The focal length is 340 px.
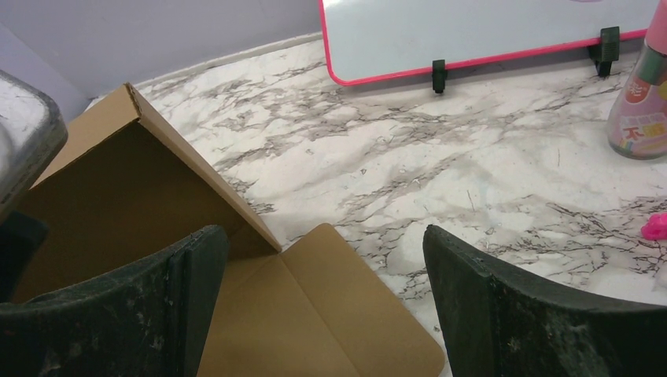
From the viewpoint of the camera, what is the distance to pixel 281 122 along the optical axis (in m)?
0.457

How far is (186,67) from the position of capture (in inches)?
26.87

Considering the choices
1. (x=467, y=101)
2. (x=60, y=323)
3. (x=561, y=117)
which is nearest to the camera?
(x=60, y=323)

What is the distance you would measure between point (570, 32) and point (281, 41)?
0.433 m

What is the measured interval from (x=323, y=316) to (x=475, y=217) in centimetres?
15.2

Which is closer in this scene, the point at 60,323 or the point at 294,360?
the point at 60,323

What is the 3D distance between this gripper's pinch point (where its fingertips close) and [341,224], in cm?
18.1

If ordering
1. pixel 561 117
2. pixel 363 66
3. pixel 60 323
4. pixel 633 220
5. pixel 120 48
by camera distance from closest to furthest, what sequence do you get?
pixel 60 323, pixel 633 220, pixel 561 117, pixel 363 66, pixel 120 48

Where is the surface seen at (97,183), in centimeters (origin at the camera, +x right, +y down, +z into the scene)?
(-17.9, -0.5, 25.5)

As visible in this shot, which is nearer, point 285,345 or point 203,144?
point 285,345

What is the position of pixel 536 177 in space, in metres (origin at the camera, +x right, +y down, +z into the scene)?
(0.171, -0.011, 0.289)

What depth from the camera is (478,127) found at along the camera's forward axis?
0.340 metres

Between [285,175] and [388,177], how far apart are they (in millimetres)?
123

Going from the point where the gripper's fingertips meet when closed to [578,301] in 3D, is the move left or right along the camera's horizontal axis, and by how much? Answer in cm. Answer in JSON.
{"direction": "right", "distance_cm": 5.2}

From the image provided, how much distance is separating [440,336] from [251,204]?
0.787 feet

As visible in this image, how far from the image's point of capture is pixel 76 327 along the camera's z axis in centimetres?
6.4

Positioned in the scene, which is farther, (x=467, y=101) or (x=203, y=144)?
(x=203, y=144)

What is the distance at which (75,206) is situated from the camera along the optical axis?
257mm

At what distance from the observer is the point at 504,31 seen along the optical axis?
342mm

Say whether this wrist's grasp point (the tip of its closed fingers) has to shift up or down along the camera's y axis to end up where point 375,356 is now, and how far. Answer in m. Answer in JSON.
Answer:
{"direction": "down", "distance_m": 0.103}

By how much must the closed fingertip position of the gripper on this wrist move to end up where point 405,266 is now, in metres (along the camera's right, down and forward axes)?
(0.063, 0.044, 0.134)

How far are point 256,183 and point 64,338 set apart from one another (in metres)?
0.346

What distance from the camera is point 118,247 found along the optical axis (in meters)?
0.301

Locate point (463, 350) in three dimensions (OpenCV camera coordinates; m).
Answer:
(0.039, 0.049, 0.103)

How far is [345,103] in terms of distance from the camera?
0.434m

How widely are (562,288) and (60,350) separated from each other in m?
0.105

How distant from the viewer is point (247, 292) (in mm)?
320
